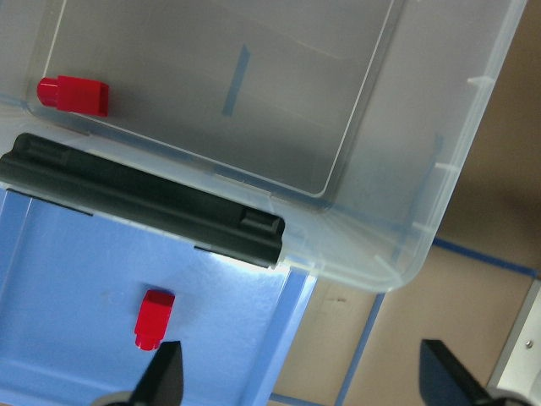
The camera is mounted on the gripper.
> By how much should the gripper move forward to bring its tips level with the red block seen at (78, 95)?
Something like 21.1 cm.
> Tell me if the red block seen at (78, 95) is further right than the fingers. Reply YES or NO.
NO
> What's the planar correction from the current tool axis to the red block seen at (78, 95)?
You'd move 19.0 cm to the left and 13.6 cm up.
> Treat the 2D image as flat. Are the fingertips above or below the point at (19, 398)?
In the 2D image, the fingertips are above the point at (19, 398).
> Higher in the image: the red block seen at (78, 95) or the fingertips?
The red block seen at (78, 95) is higher in the image.
